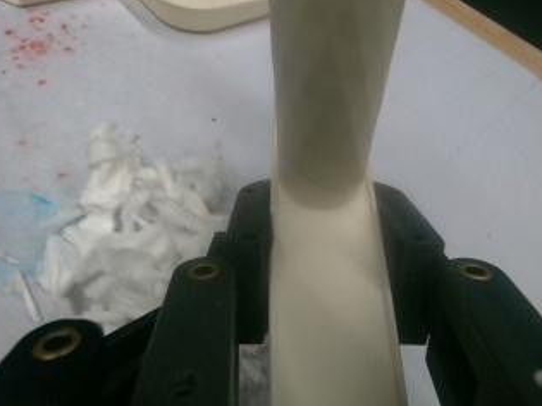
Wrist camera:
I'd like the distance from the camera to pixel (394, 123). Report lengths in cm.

24.5

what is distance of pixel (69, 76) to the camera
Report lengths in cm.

21.9

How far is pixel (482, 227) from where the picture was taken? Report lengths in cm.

20.8

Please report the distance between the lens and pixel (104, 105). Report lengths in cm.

21.1

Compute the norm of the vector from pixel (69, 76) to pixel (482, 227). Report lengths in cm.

25.2

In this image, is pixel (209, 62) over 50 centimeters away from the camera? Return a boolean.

false

